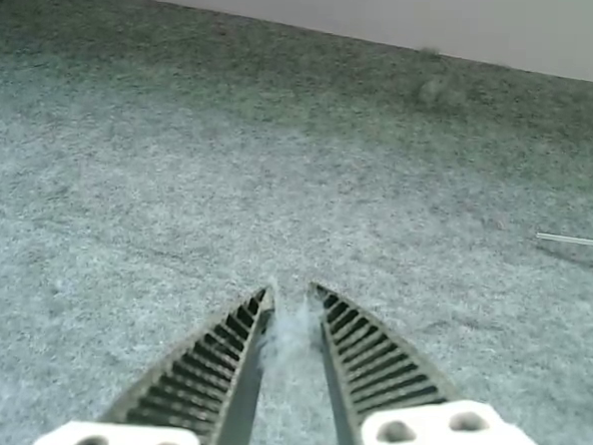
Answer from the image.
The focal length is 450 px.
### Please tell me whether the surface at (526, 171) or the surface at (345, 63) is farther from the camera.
The surface at (345, 63).

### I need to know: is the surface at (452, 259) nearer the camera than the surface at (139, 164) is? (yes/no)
Yes.

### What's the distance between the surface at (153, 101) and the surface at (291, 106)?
10.5 centimeters.

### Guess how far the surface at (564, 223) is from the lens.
27.7 centimeters.

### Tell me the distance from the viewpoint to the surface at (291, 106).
35.1 centimeters.

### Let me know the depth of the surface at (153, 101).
34.7 centimeters.

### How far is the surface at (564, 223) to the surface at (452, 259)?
8.3 centimeters.

